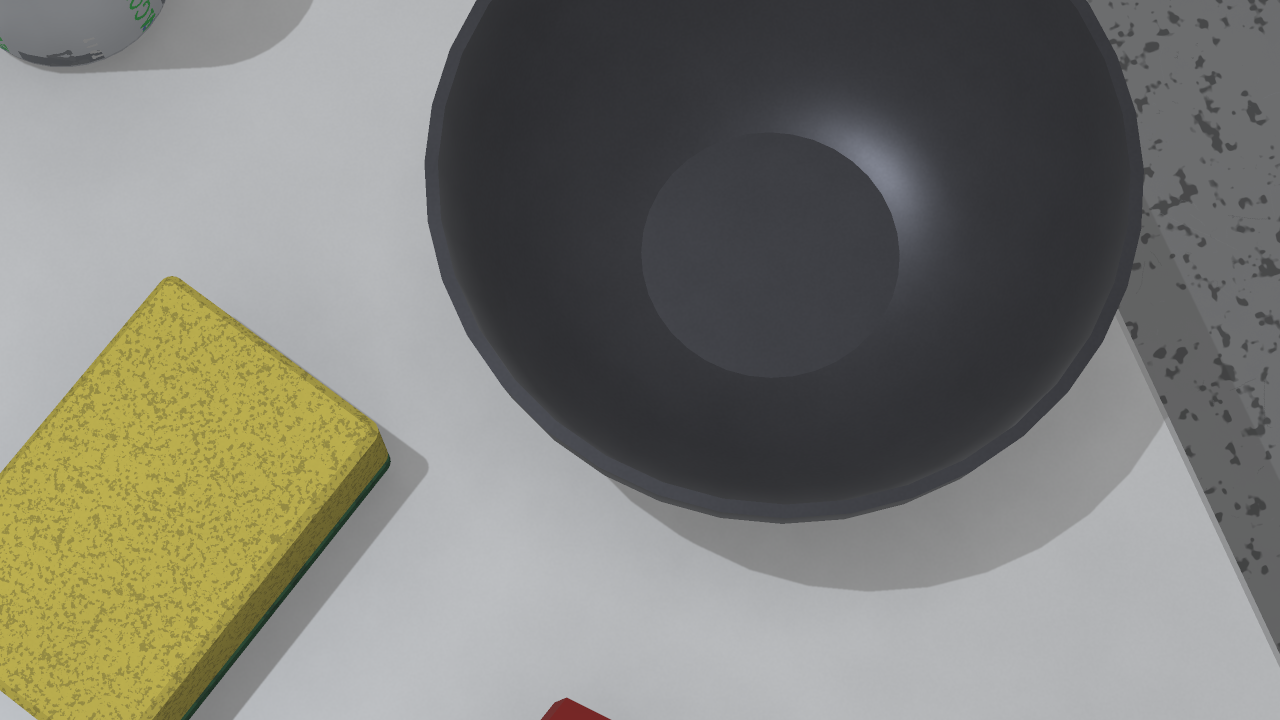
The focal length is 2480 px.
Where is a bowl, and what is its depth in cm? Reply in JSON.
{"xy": [784, 234], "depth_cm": 61.3}
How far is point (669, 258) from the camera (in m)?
0.611
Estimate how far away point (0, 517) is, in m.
0.565
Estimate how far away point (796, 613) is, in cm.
59.1
